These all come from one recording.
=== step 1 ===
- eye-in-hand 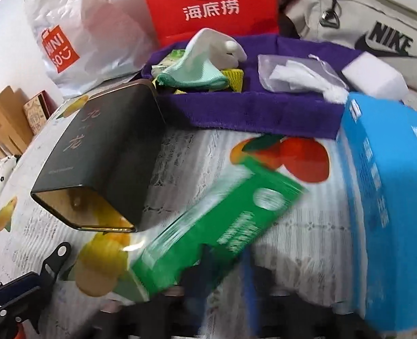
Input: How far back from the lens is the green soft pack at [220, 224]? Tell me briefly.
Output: Maybe 0.130m.
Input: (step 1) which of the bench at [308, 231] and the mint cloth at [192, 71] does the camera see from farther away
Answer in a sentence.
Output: The more distant is the mint cloth.
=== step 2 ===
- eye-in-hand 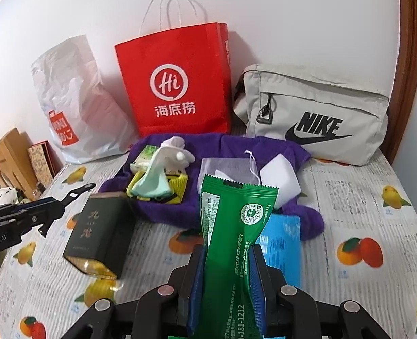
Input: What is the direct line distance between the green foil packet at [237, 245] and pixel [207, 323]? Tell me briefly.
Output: About 0.048m.
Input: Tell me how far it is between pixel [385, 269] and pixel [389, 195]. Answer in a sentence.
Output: I'd say 0.177m.
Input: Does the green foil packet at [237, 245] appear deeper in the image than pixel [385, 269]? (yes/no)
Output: No.
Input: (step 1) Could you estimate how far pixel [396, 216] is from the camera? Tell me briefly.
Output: Estimated at 0.063m.
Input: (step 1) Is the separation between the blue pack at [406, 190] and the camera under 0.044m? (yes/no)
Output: No.
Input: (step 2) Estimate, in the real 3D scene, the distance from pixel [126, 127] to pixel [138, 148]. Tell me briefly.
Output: roughly 0.095m
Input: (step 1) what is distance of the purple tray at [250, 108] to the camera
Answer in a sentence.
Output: I'd say 0.172m.
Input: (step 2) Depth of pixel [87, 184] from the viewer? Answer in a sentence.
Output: Its depth is about 0.443m.
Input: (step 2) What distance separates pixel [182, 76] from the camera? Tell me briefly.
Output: 0.406m or so.
